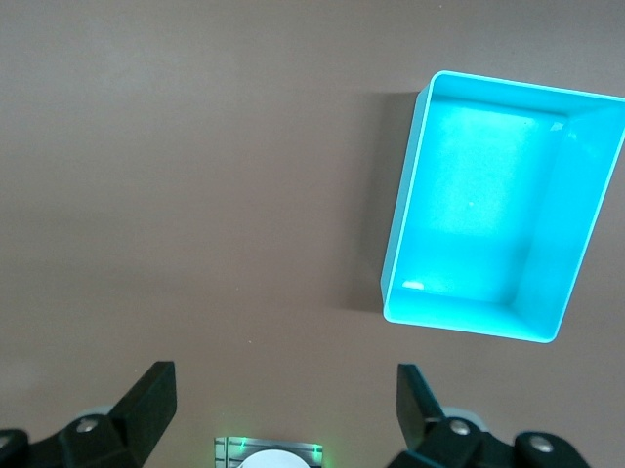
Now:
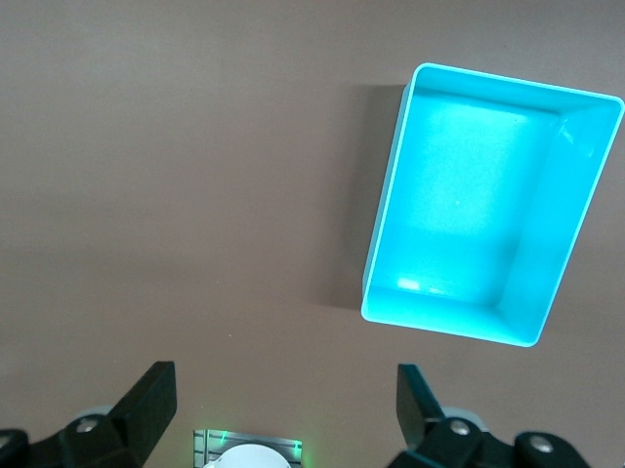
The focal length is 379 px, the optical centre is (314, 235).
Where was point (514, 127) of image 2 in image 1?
[524, 130]
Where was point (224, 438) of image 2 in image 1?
[244, 444]
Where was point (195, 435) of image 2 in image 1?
[216, 442]
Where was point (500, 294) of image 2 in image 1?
[515, 293]
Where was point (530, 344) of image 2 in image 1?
[548, 340]
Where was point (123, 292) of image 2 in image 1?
[144, 301]
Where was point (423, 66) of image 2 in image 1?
[439, 74]
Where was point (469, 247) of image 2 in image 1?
[483, 247]
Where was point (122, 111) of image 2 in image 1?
[142, 124]
